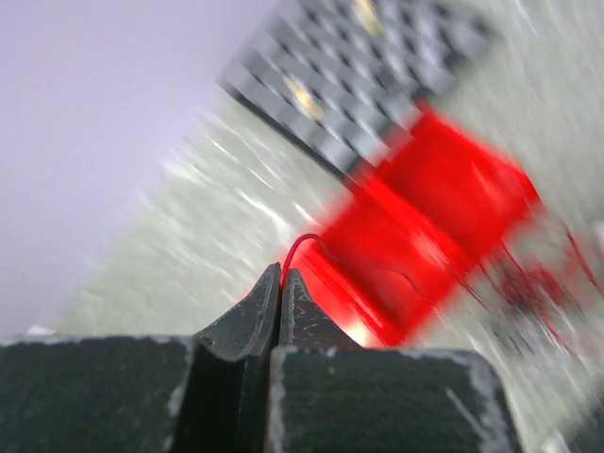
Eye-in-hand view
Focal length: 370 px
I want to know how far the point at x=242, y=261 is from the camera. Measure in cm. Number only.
61.1
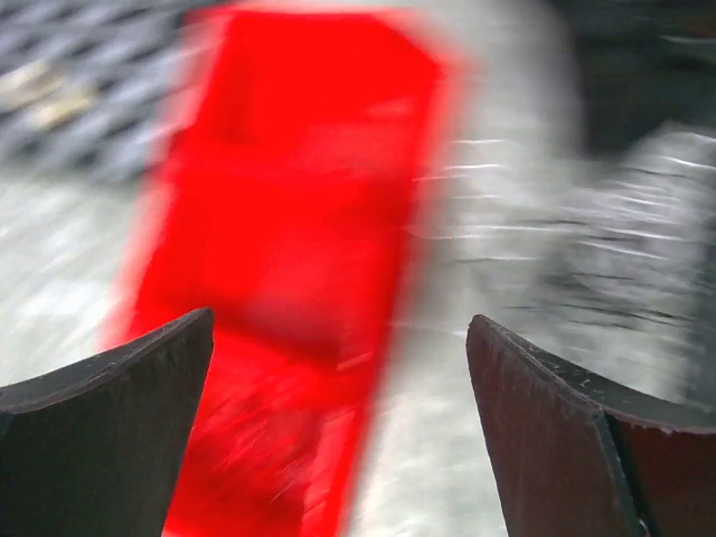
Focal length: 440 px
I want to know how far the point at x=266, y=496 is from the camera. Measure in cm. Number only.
33.2
